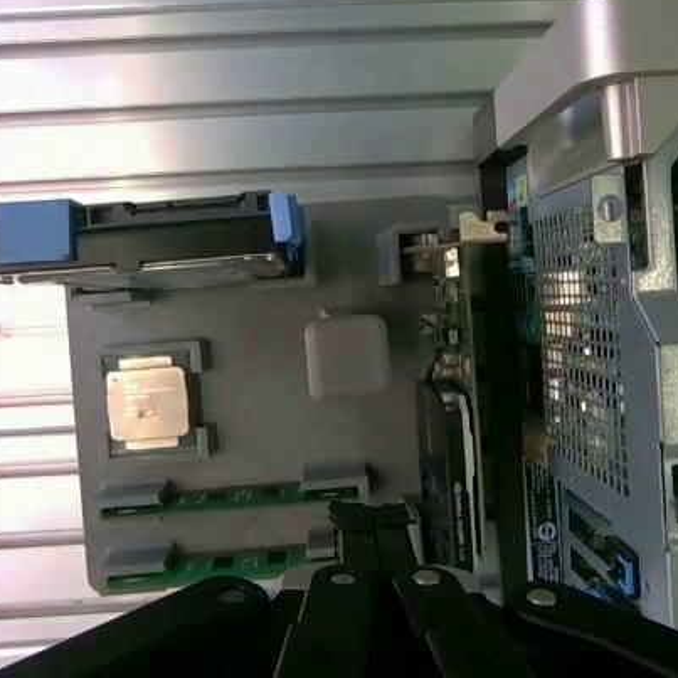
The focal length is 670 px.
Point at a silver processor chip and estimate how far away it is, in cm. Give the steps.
Position in the image: (145, 387)
Opposite edges: (144, 357), (151, 447)
Span in pixels = sqrt((151 - 144)^2 + (447 - 357)^2) = 90 px
Physical span ≈ 4.9 cm
Distance = focal length * physical span / span in pixels = 670 * 4.9 / 90 = 36.5 cm
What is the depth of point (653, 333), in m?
0.217
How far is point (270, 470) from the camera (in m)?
0.369
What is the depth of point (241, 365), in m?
0.370
